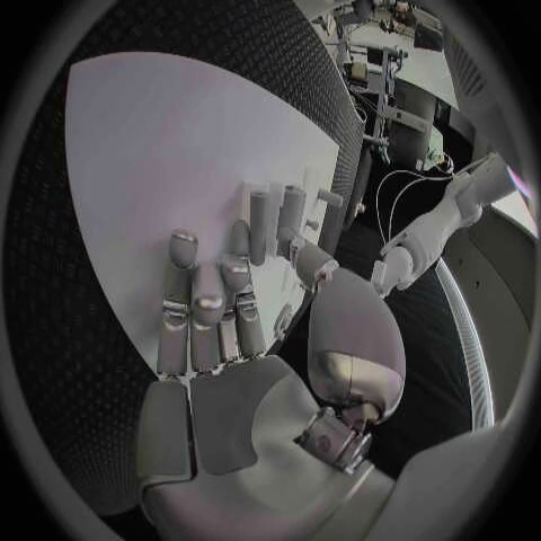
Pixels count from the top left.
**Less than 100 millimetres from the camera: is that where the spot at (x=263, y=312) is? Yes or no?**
No

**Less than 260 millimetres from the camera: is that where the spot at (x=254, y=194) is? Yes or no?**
Yes

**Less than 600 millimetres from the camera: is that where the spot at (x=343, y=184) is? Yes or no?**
Yes

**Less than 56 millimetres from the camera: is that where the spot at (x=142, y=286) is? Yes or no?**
No

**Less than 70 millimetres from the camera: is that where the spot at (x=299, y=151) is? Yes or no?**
No

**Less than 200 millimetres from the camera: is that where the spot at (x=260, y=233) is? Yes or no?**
Yes

